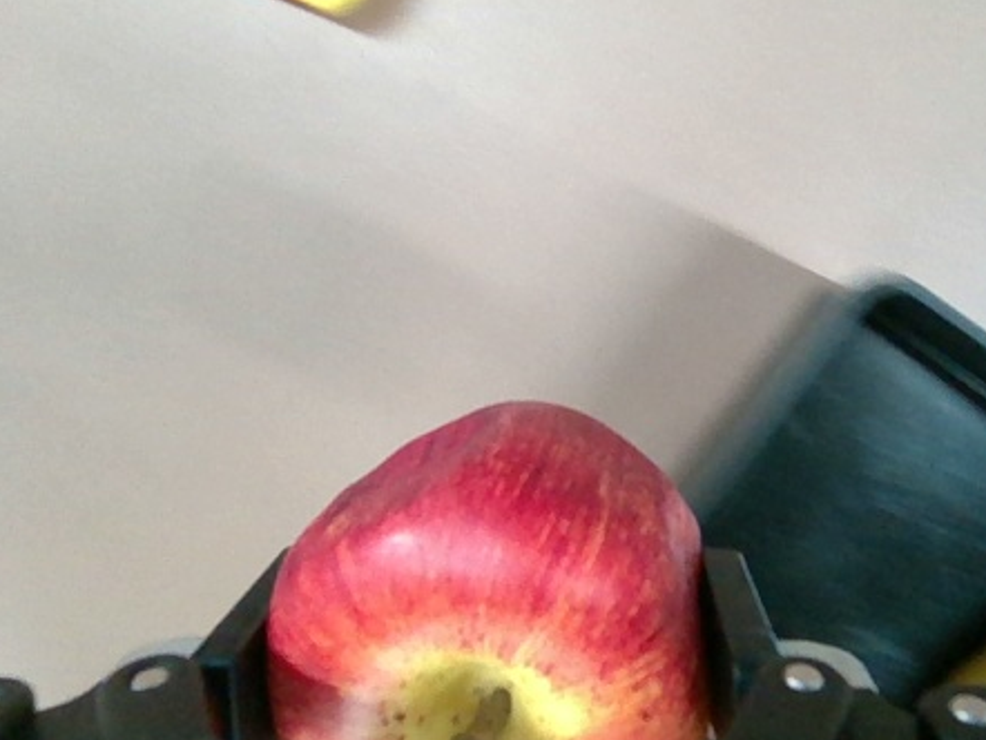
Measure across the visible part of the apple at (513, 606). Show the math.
Real span: about 6.5 cm
Edge pixels: (271, 606), (699, 606)
Apparent span = 699 - 271 = 428 px
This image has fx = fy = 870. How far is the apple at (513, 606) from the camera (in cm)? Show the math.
Depth = focal length * real span / apparent span = 870 * 6.5 / 428 = 13.2 cm
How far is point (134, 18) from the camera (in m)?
0.381
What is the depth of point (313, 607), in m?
0.127
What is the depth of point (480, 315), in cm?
36.8
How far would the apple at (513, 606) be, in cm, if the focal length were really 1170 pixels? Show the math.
Depth = focal length * real span / apparent span = 1170 * 6.5 / 428 = 17.8 cm
